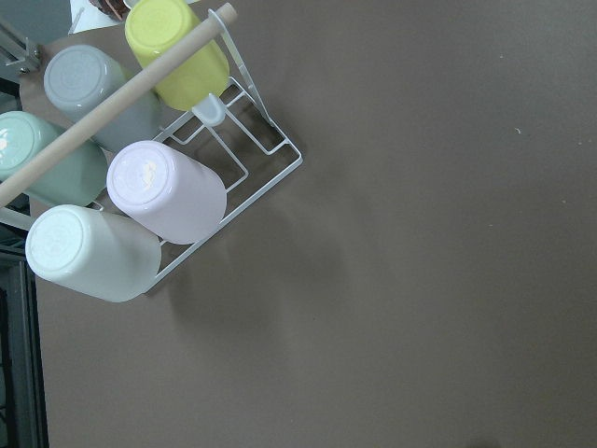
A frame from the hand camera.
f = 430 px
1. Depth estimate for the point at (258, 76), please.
Roughly 50.0 cm.
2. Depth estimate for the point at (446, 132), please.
Roughly 45.7 cm.
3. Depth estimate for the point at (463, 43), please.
Roughly 47.6 cm.
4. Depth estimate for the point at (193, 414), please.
Roughly 43.0 cm.
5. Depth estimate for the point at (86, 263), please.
Roughly 30.7 cm.
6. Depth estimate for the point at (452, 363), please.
Roughly 40.9 cm.
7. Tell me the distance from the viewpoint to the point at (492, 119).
Roughly 45.4 cm.
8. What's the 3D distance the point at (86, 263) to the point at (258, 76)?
Roughly 29.7 cm.
